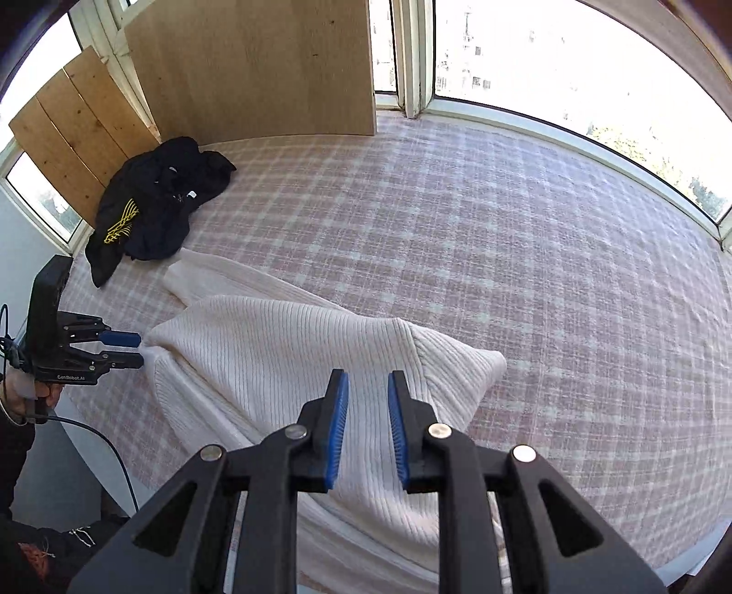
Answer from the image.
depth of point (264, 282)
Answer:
Around 32.5 cm.
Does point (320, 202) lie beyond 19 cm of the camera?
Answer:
Yes.
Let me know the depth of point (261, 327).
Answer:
Around 24.5 cm.
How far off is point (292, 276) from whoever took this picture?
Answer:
Around 32.4 cm.
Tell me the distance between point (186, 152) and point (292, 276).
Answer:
Around 36.3 cm.
